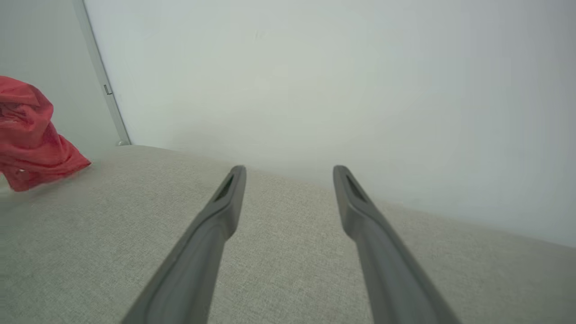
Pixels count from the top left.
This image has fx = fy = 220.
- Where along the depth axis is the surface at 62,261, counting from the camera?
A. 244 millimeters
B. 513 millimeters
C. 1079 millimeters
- A
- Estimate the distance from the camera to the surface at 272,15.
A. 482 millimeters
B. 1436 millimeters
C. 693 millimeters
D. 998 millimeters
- A
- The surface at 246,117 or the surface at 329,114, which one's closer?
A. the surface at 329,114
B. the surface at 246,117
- A
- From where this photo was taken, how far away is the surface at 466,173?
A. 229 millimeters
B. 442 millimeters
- B
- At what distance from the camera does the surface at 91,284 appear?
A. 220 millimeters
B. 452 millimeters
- A
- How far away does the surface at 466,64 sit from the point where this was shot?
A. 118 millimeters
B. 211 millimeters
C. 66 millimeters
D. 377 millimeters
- D
